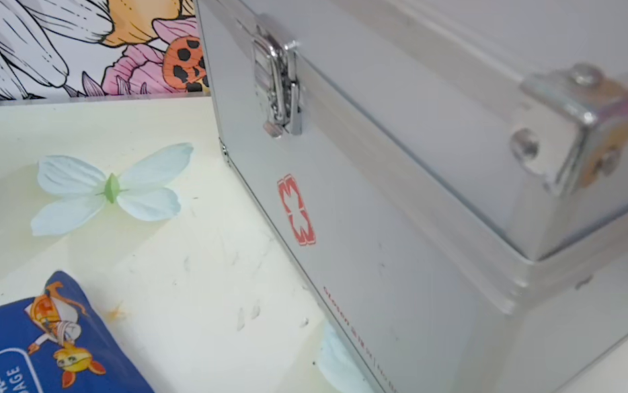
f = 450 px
Which lies at a shorter distance from the camera: the spot at pixel 358,340 or the spot at pixel 577,72?
the spot at pixel 577,72
Could you estimate how far the spot at pixel 146,350 is from the camera?
about 23.5 cm
How far does the camera sit from the spot at pixel 221,103?
about 28.7 cm
Which is closer to where the photo was taken from, the spot at pixel 208,176 or the spot at pixel 602,21?
the spot at pixel 602,21
Depth estimate for the spot at pixel 211,210, please.
about 30.8 cm
